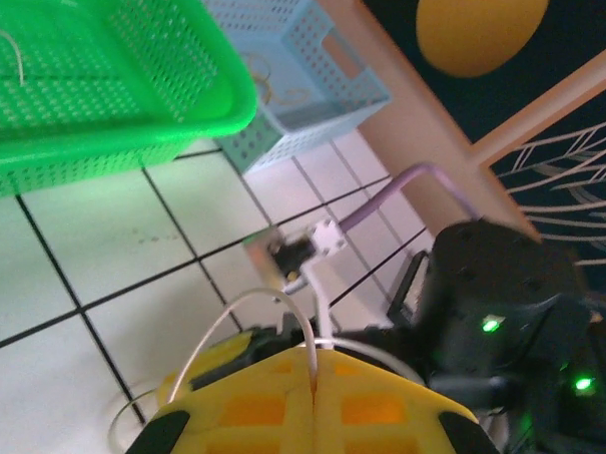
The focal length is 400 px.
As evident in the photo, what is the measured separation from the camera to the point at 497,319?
167mm

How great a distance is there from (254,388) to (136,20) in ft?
1.348

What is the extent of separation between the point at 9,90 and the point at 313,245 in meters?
0.272

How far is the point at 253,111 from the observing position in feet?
1.065

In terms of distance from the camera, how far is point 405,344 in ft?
0.741

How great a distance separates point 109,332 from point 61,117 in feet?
0.592

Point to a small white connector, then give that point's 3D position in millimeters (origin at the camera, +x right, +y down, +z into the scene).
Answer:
(318, 247), at (8, 11, 217)

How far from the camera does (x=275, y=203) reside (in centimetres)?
43.3

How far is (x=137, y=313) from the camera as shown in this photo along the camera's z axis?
28.4cm

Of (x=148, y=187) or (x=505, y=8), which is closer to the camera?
(x=148, y=187)

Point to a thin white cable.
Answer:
(309, 333)

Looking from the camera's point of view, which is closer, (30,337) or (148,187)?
(30,337)

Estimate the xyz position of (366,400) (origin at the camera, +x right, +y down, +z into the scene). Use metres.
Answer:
(0.011, 0.031, 0.072)

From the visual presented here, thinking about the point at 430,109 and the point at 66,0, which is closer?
the point at 66,0

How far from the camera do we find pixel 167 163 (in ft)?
1.210

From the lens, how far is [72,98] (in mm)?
333

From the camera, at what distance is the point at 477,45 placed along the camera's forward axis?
0.578m

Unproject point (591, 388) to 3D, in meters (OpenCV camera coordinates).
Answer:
(0.149, 0.083, 0.203)

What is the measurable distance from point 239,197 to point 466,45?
0.432 metres
